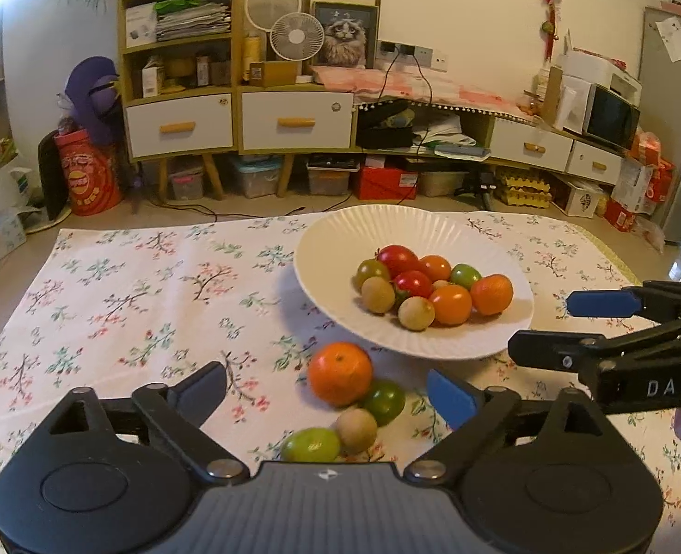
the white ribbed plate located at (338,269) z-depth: 30.1 cm
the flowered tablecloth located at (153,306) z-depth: 27.6 cm
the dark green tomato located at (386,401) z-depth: 20.5 cm
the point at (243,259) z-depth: 34.2 cm
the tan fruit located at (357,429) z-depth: 19.0 cm
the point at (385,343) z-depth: 21.3 cm
